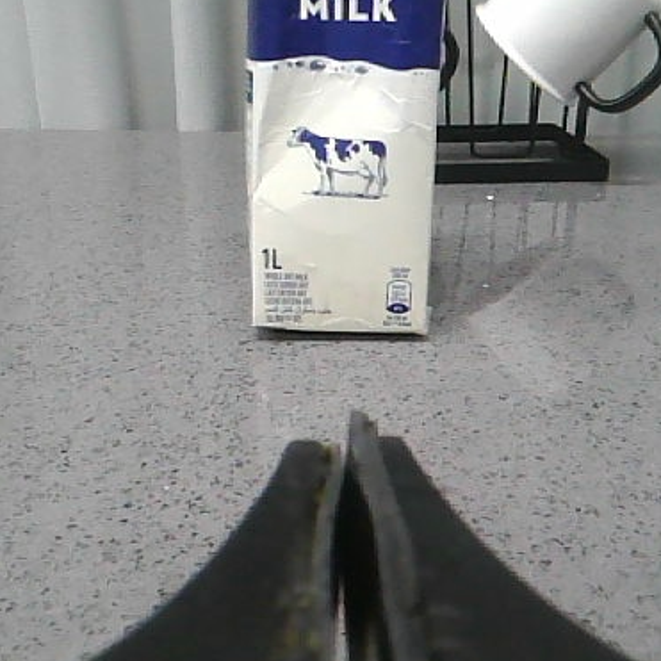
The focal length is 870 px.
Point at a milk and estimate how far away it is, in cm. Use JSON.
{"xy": [344, 120], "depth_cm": 33.2}
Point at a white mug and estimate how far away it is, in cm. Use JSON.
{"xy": [572, 11], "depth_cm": 52.8}
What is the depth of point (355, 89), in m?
0.328
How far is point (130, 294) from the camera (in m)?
0.418
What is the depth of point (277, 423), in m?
0.306
